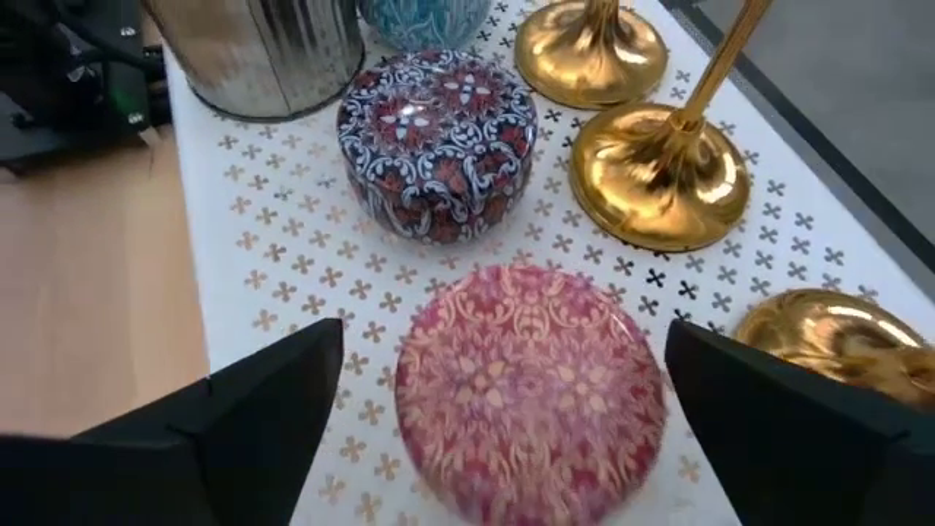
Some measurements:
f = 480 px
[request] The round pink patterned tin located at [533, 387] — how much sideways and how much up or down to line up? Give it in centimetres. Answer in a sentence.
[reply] The offset is 0.3 cm to the right and 0.0 cm down.
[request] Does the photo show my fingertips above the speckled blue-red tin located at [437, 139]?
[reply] No.
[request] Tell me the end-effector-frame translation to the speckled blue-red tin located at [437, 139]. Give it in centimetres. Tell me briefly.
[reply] 1.8 cm to the left, 4.1 cm up and 4.5 cm forward.
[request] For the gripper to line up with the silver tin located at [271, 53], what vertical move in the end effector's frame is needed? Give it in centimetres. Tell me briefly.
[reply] About 6.7 cm up.
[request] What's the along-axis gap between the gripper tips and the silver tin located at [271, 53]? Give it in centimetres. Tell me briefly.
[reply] 8.9 cm ahead.
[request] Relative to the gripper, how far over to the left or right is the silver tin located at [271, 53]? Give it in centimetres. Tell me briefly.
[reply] From here, 8.1 cm to the left.
